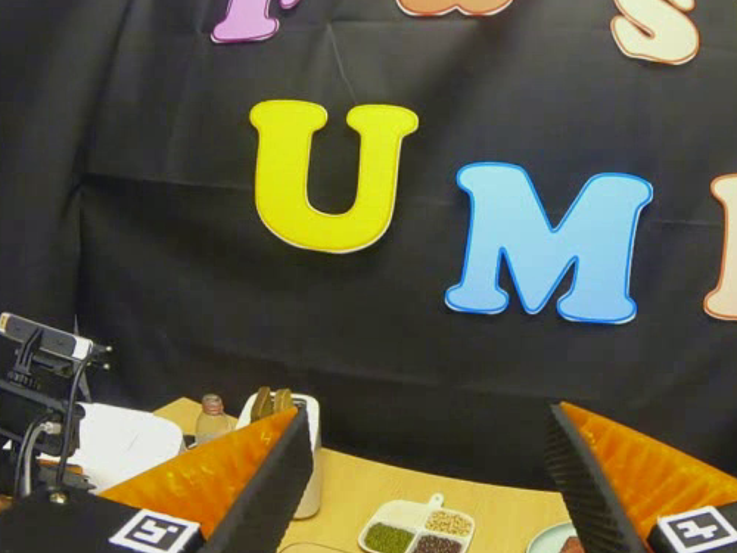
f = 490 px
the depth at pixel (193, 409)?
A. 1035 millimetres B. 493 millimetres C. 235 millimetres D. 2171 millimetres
A

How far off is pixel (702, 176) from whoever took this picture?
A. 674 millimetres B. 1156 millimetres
A

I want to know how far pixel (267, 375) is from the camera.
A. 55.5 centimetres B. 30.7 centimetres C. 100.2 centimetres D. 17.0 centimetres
C

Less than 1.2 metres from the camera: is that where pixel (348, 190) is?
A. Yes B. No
A

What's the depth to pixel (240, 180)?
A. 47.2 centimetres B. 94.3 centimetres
B

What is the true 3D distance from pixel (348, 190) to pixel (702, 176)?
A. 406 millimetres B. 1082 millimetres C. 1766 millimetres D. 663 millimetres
D

